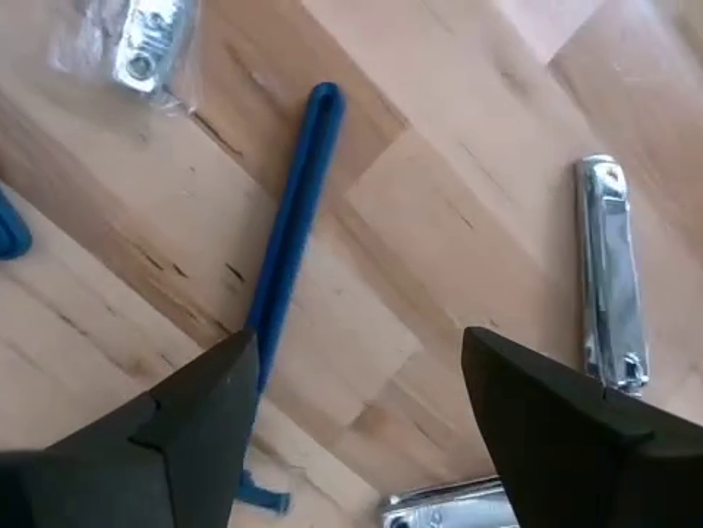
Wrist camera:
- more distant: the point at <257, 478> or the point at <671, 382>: point at <671, 382>
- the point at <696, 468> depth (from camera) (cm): 5.1
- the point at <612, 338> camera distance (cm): 15.4
